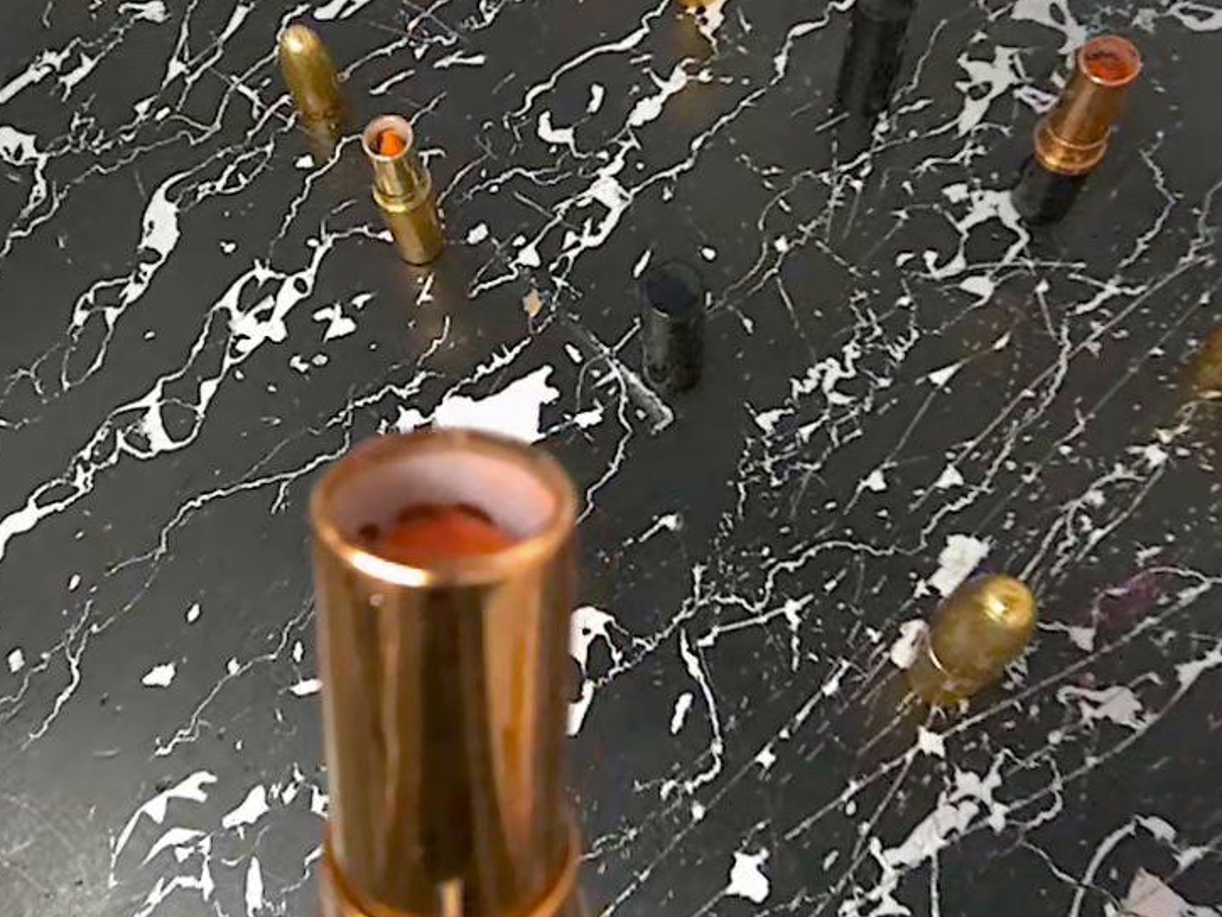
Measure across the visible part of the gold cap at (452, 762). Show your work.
Real size ≈ 1.4 cm
Opposite edges: (327, 763), (563, 762)
Apparent size = sqrt((563 - 327)^2 + (763 - 762)^2) = 236 px
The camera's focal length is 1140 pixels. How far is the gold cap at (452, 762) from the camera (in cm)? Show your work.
Distance from the camera = focal length * real size / apparent size = 1140 * 1.4 / 236 = 6.8 cm
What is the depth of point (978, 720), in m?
0.32
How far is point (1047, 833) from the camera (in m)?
0.30
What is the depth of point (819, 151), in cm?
40.0
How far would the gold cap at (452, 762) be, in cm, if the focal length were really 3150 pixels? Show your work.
Distance from the camera = focal length * real size / apparent size = 3150 * 1.4 / 236 = 18.7 cm
